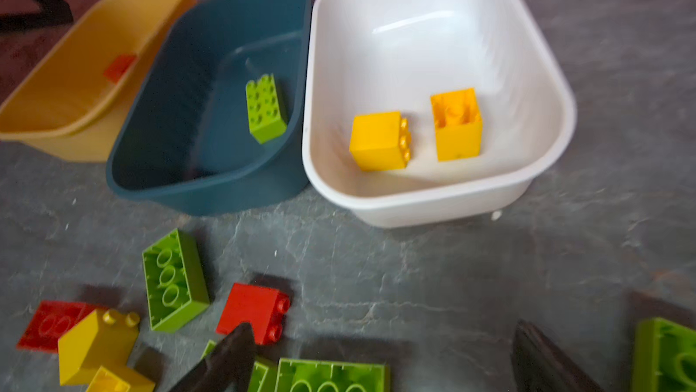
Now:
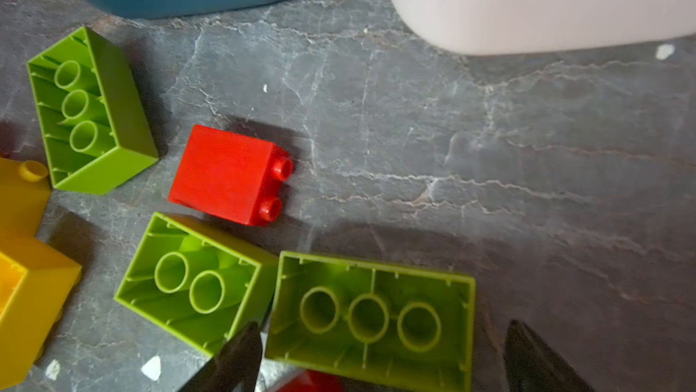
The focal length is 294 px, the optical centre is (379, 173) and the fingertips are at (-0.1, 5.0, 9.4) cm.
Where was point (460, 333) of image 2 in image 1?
out of view
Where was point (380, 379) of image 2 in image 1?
out of view
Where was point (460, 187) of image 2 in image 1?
[388, 308]
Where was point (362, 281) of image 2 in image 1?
[325, 374]
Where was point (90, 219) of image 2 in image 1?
[162, 350]
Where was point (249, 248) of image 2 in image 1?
[263, 360]
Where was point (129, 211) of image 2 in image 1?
[187, 342]
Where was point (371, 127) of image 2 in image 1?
[336, 273]
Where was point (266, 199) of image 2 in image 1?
[273, 326]
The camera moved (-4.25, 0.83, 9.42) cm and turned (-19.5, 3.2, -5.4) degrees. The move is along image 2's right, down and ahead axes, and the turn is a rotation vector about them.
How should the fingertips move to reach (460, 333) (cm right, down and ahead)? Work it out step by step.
In image 1: out of view, so can't triangulate
Estimated depth ≈ 9.4 cm
Right of the camera ≈ 2.6 cm
Down from the camera ≈ 4.8 cm
Offset = (right, down, depth) - fingertips = (2.6, 4.8, 9.4) - (-0.1, 5.0, 9.4) = (2.7, -0.2, 0.0) cm
Is that point where the fingertips would close? maybe
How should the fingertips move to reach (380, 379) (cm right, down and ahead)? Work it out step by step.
In image 1: out of view, so can't triangulate
Estimated depth ≈ 9.0 cm
Right of the camera ≈ 0.0 cm
Down from the camera ≈ 5.9 cm
Offset = (right, down, depth) - fingertips = (0.0, 5.9, 9.0) - (-0.1, 5.0, 9.4) = (0.1, 0.9, -0.4) cm
Is that point where the fingertips would close? yes
